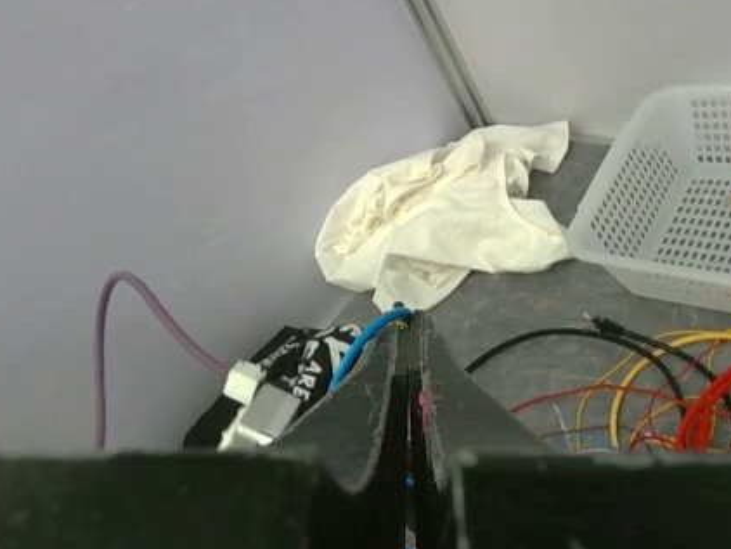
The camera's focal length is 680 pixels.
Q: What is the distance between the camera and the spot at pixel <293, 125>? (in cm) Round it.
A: about 90 cm
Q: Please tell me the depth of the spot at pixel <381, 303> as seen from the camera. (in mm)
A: about 875 mm
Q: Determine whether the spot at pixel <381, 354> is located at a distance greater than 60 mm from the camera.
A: yep
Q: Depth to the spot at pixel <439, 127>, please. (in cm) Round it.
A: about 106 cm
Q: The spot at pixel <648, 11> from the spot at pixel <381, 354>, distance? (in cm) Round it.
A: about 74 cm
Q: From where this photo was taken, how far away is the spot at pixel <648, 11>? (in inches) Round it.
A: about 28 in
